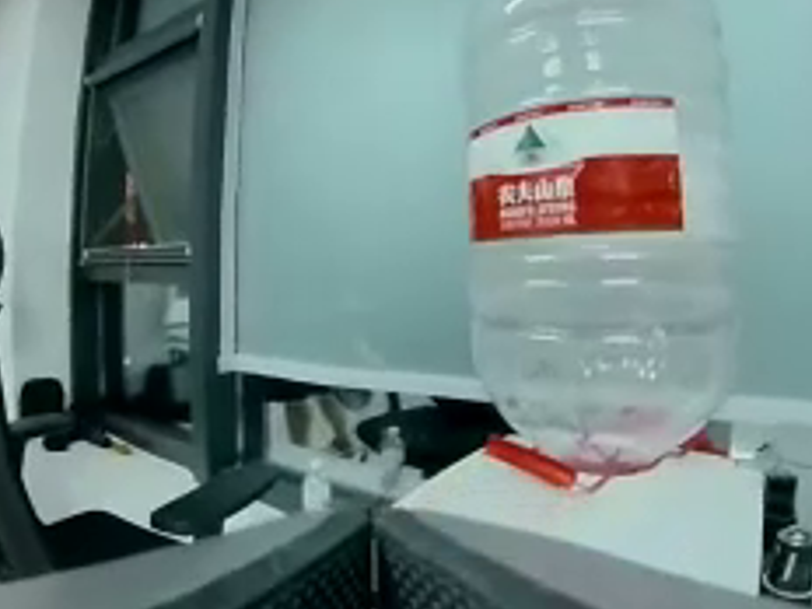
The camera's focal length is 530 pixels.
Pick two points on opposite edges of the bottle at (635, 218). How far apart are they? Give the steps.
True size: about 20.5 cm
Edges: (470, 218), (733, 218)
Apparent size = 733 - 470 = 263 px
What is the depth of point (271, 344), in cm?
144.1
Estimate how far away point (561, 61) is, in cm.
37.9
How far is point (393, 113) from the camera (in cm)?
123.0
